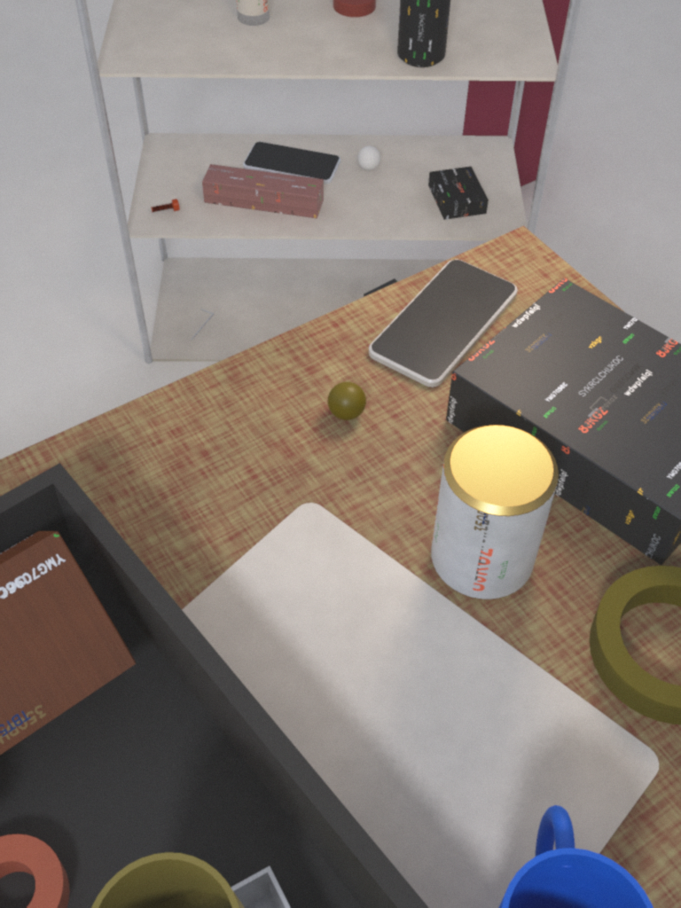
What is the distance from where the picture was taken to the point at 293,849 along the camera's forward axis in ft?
2.051

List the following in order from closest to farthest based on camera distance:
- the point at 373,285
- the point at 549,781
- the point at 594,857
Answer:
the point at 594,857 → the point at 549,781 → the point at 373,285

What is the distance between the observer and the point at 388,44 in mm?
1471

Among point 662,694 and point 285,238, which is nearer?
point 662,694

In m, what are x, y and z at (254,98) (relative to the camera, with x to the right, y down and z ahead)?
(-0.194, -0.805, 2.370)

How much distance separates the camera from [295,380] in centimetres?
86.6

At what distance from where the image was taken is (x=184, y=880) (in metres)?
0.535

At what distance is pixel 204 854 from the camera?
2.043ft

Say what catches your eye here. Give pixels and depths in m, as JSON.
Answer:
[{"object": "mug", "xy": [570, 873], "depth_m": 0.540}, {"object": "ball", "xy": [347, 401], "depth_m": 0.817}]

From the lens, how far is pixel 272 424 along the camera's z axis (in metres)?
0.836

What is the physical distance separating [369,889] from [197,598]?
244 mm

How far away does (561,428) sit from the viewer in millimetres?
761

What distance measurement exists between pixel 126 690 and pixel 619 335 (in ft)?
1.500

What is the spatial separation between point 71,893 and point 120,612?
0.187 m

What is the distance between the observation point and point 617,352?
0.810m

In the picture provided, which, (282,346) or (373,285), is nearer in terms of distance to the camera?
(282,346)

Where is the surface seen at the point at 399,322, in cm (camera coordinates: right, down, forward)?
(5.1, -11.3, 89.9)

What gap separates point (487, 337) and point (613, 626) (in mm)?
301
